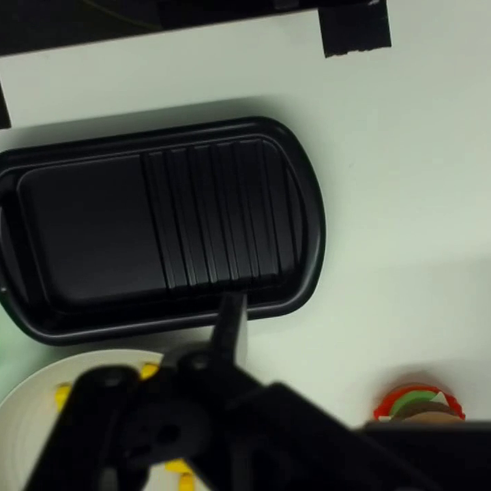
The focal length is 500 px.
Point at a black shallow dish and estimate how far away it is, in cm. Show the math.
Location: (135, 224)
Opposite edges: (138, 133), (164, 330)
Apparent size = √((164 - 138)² + (330 - 133)²) = 199 px
Physical size ≈ 15.1 cm
Distance = focal length × physical size / apparent size = 500 × 15.1 / 199 = 37.9 cm
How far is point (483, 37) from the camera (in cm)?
37.0
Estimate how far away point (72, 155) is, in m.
0.364
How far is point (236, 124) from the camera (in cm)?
36.5
